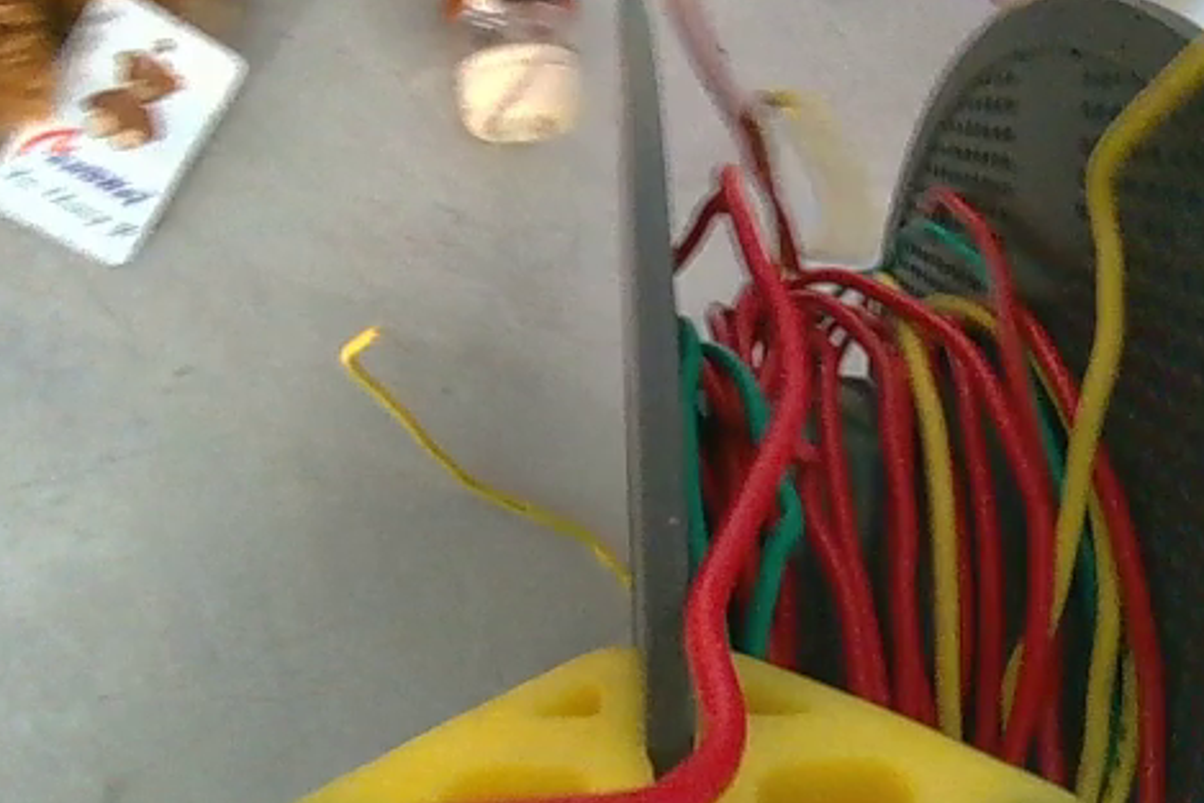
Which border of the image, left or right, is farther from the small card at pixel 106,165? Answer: Right
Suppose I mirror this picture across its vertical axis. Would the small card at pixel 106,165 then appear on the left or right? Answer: Right
